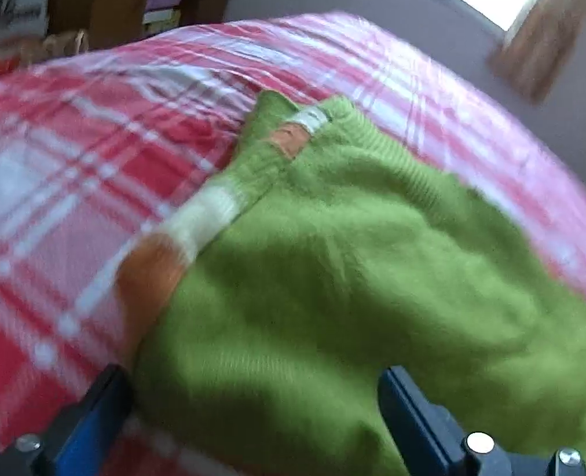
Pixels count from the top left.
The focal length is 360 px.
Q: For this image, determine the depth of the spot at (129, 374).
A: roughly 10 centimetres
Q: How far back from the lens is the spot at (528, 220)?
A: roughly 40 centimetres
Q: Estimate the camera's range to the spot at (471, 51).
A: roughly 166 centimetres
Q: distance from camera to the spot at (373, 317)?
A: roughly 14 centimetres
Q: Is the spot at (26, 282) in front of the spot at (358, 217), as seen from the camera? Answer yes or no.
A: yes
Q: Let me know the depth of the spot at (179, 292).
A: roughly 11 centimetres
